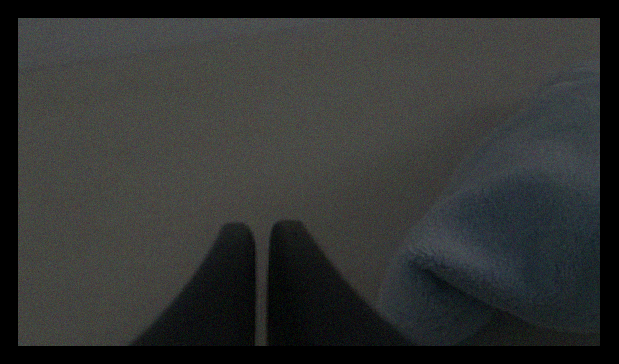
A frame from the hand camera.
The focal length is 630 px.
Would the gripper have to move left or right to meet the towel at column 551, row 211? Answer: right
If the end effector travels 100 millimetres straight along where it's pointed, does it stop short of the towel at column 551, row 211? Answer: yes
